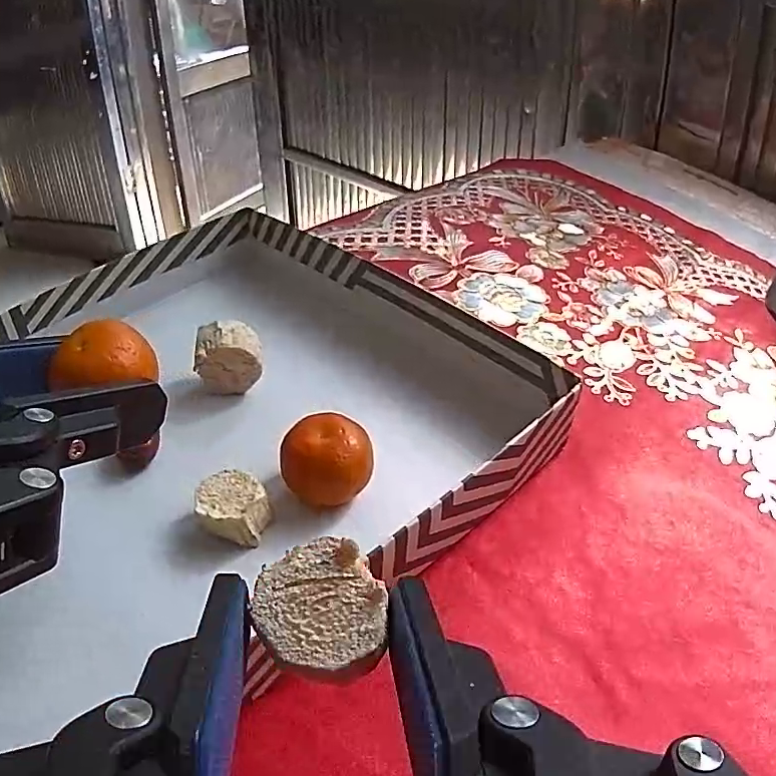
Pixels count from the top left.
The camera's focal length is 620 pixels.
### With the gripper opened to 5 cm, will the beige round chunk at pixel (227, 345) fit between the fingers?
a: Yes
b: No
a

